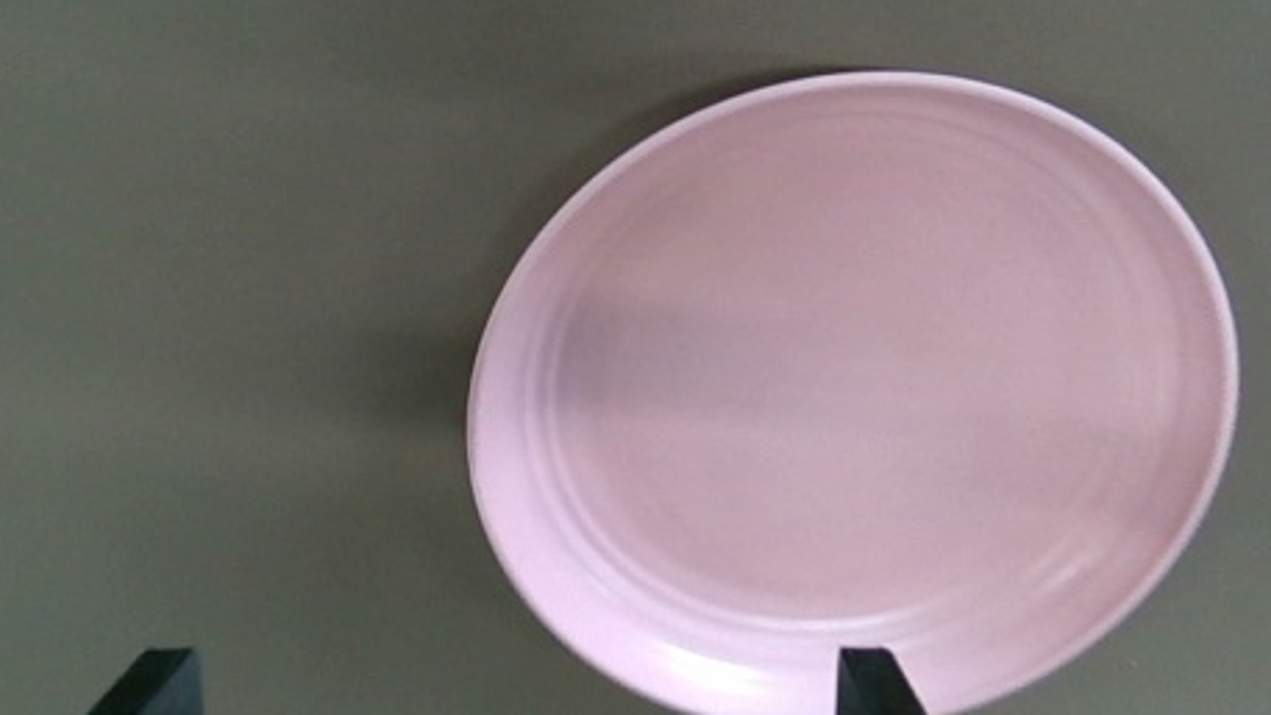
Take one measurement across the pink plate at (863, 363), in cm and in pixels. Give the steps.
Actual span ≈ 19.7 cm
Edges: (472, 456), (1234, 343)
Span in pixels = √((1234 - 472)² + (456 - 343)²) = 770 px
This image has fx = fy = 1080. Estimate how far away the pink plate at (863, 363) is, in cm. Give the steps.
Depth = focal length · actual span / span in pixels = 1080 · 19.7 / 770 = 27.6 cm
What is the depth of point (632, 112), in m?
0.273
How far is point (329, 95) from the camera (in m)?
0.271
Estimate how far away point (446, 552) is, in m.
0.325
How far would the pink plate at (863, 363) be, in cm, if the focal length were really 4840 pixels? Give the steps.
Depth = focal length · actual span / span in pixels = 4840 · 19.7 / 770 = 123.8 cm
